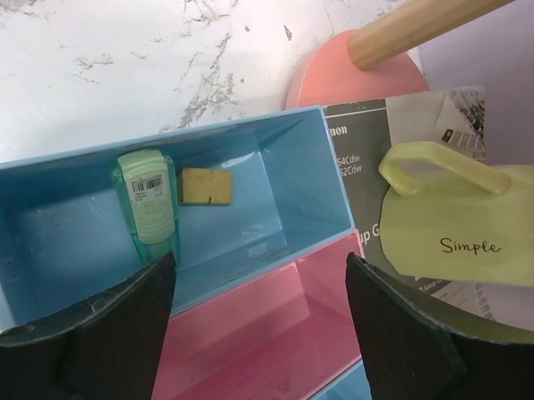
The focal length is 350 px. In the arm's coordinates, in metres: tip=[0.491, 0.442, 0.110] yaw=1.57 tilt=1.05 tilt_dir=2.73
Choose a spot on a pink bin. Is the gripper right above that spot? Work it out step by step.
Pink bin: pixel (248, 353)
Where the gripper would land: (181, 255)
Gap right in the picture: about 0.048 m
Gap up in the picture: about -0.070 m
Picture right, in the arm's axes = (cos(yaw), sin(yaw)) = (cos(1.57), sin(1.57)) = (0.001, 1.000)
Picture up, in the arm's axes = (-sin(yaw), cos(yaw)) = (-1.000, 0.001)
Move = gap right * picture right + gap up * picture up = 0.048 * (0.001, 1.000) + (-0.070) * (-1.000, 0.001) = (0.070, 0.048) m
Goal = tip + move = (0.491, 0.442) + (0.070, 0.048) = (0.561, 0.490) m
Distance to move = sqrt(0.070^2 + 0.048^2) = 0.085 m
Lined up (within 0.02 m)? 0.085 >= 0.02, so no
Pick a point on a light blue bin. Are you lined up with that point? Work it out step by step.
Light blue bin: pixel (55, 241)
Where the gripper would land: (181, 255)
Gap right in the picture: about -0.069 m
Gap up in the picture: about 0.010 m
Picture right, in the arm's axes = (cos(yaw), sin(yaw)) = (cos(1.57), sin(1.57)) = (0.001, 1.000)
Picture up, in the arm's axes = (-sin(yaw), cos(yaw)) = (-1.000, 0.001)
Move = gap right * picture right + gap up * picture up = -0.069 * (0.001, 1.000) + 0.010 * (-1.000, 0.001) = (-0.010, -0.069) m
Goal = tip + move = (0.491, 0.442) + (-0.010, -0.069) = (0.481, 0.373) m
Distance to move = sqrt((-0.010)^2 + (-0.069)^2) = 0.070 m
Lined up (within 0.02 m)? 0.070 >= 0.02, so no
